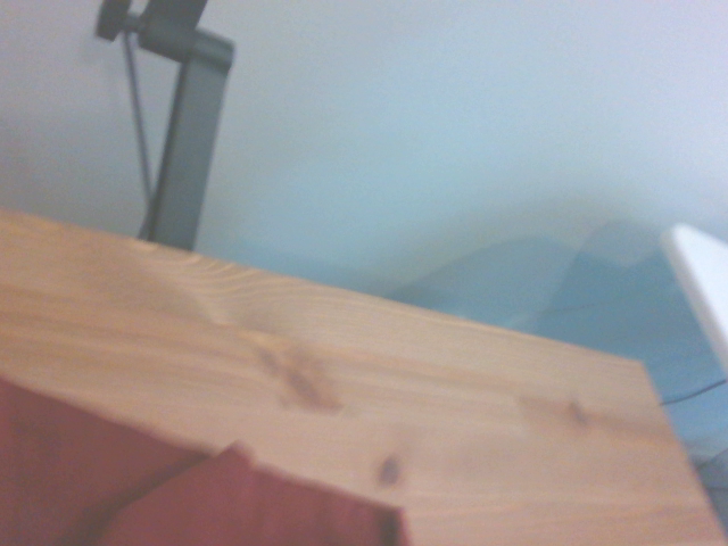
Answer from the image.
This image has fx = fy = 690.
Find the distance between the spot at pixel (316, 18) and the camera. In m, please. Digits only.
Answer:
0.516
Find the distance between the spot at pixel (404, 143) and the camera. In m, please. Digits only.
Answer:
0.623
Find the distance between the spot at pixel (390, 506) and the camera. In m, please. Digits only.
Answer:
0.360
